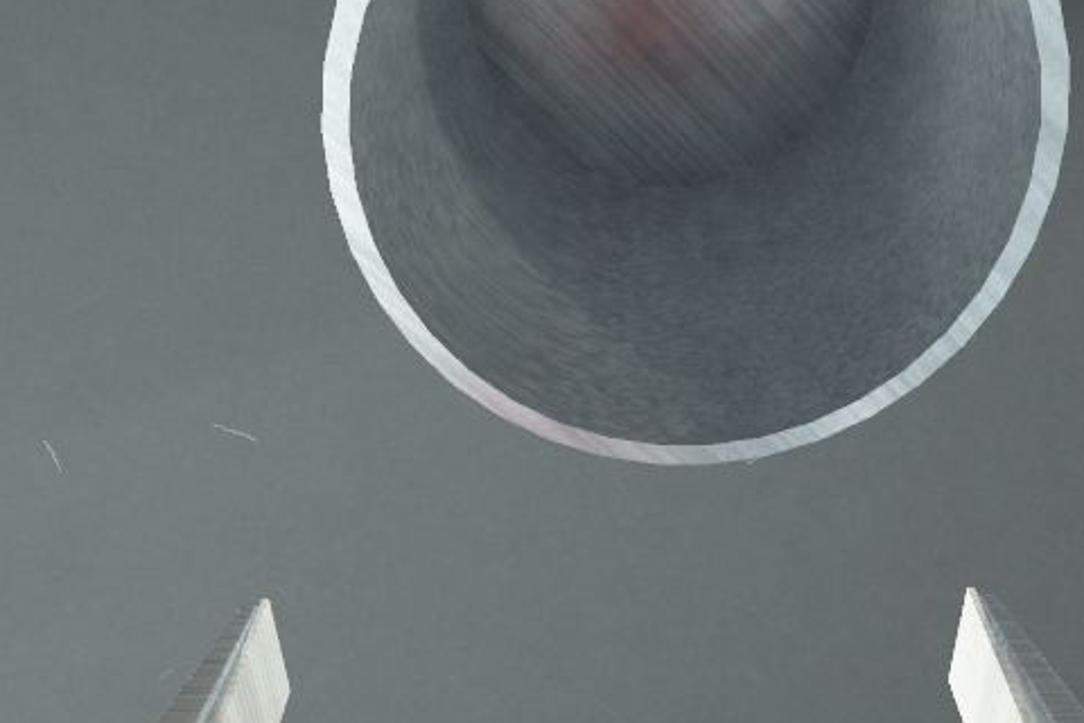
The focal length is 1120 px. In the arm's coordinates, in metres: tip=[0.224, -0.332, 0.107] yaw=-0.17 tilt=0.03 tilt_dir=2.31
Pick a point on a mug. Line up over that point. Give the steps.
Mug: at (694, 136)
Spot straight below the gripper: (626, 261)
Offset right in the picture ≈ 0.014 m
Offset up in the picture ≈ 0.029 m
Picture right, in the arm's axes = (cos(yaw), sin(yaw)) = (cos(-0.17), sin(-0.17)) = (0.986, -0.169)
Picture up, in the arm's axes = (-sin(yaw), cos(yaw)) = (0.169, 0.986)
Move = offset right × picture right + offset up × picture up = 0.014 × (0.986, -0.169) + 0.029 × (0.169, 0.986) = (0.019, 0.026) m
Goal = tip + move = (0.224, -0.332) + (0.019, 0.026) = (0.243, -0.306) m
Distance to move = √(0.019² + 0.026²) = 0.032 m
Lined up already (within 0.02 m)? 0.032 ≥ 0.02, so no
